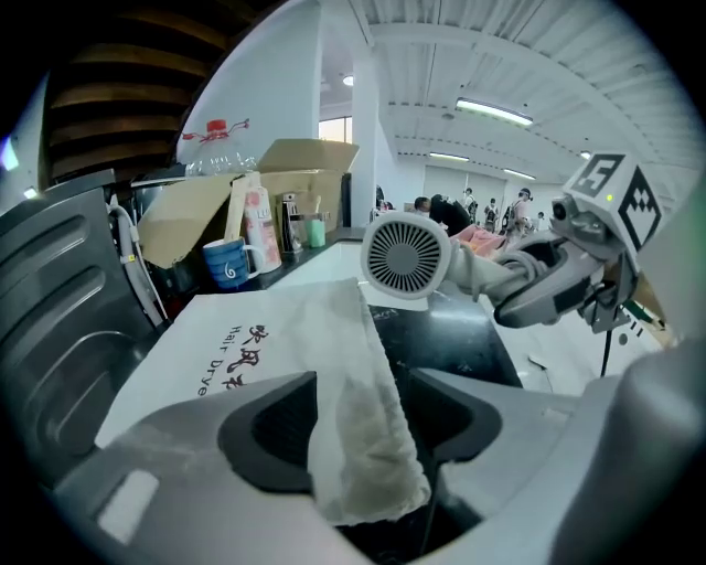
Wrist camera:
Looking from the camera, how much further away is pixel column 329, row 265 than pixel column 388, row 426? 33.3 centimetres
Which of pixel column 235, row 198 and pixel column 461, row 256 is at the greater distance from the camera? pixel column 235, row 198
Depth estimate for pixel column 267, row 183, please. 34.6 centimetres
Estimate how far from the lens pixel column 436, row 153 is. 344.2 centimetres
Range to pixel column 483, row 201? 361.1 centimetres
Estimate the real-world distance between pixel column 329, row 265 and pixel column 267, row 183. 26.3 centimetres
